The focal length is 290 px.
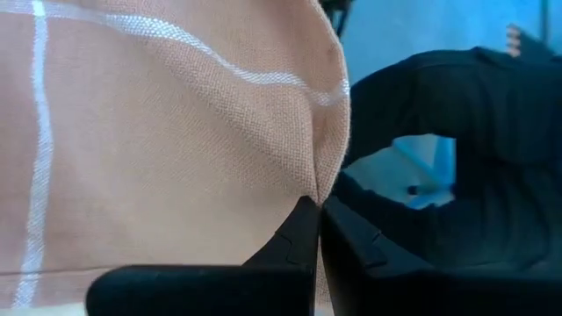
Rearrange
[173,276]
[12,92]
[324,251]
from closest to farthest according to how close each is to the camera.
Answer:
1. [173,276]
2. [324,251]
3. [12,92]

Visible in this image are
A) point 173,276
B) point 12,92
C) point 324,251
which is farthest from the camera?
point 12,92

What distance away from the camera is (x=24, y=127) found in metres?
0.145

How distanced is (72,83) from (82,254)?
0.092m

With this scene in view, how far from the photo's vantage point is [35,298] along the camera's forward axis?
141mm

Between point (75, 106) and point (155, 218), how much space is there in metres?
0.074

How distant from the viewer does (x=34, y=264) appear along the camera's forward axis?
5.65 inches

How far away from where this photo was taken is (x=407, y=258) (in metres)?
0.061

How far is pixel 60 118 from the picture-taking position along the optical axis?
0.150m

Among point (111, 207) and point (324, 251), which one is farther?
point (111, 207)

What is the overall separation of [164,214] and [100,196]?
0.120 ft

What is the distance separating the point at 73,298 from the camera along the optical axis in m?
0.147

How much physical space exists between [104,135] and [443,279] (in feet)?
0.560

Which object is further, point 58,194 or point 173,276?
point 58,194

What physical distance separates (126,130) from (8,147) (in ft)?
0.183

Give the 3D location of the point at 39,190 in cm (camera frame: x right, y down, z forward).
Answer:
(-12.7, 1.6, 14.7)

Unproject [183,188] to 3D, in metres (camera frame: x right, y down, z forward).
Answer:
(-0.054, 0.015, 0.155)

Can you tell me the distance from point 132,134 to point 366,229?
0.136 metres

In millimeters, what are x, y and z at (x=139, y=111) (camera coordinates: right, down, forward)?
(-79, -27, 154)

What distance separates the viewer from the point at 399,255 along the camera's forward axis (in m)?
0.062

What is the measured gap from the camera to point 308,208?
90 millimetres

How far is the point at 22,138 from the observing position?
0.145 metres

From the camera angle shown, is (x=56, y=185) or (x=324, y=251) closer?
(x=324, y=251)
